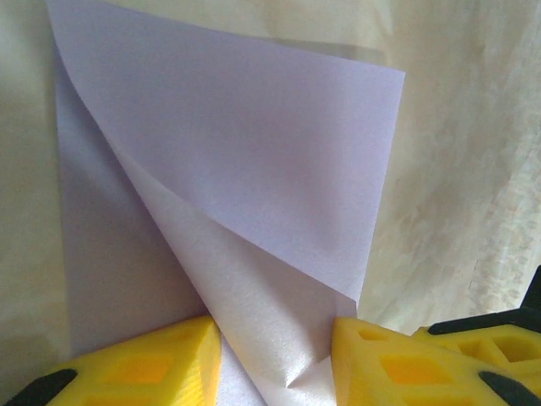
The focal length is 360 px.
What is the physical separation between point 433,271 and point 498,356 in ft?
0.285

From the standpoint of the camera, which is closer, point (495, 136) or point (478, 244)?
point (495, 136)

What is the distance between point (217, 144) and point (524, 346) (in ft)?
0.378

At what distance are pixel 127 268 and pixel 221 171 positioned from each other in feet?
0.094

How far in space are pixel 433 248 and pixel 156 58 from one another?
0.551ft

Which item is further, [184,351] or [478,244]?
[478,244]

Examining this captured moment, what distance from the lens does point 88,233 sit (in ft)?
0.223

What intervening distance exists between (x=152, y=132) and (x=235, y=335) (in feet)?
0.176

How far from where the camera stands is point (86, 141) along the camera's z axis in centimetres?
6.4

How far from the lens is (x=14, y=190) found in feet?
0.192

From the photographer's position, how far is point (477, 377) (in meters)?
0.062

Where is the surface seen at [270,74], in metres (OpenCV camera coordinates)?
(0.000, -0.030, 0.085)

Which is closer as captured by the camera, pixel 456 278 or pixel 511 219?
pixel 456 278

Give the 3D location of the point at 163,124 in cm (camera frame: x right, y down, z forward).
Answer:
(-2.1, -1.5, 7.0)

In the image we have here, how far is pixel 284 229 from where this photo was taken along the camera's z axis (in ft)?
0.313

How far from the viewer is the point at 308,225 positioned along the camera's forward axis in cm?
10.2

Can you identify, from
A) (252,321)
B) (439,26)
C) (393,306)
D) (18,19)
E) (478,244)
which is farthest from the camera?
(478,244)

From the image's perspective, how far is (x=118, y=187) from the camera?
7.0 centimetres

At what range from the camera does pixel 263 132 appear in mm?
86

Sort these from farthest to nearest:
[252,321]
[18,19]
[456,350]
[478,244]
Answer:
1. [478,244]
2. [456,350]
3. [252,321]
4. [18,19]

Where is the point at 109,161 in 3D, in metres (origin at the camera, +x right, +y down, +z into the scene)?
(-0.030, -0.008, 0.068)

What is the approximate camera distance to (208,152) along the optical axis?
0.254 ft

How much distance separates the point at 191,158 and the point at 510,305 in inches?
15.88
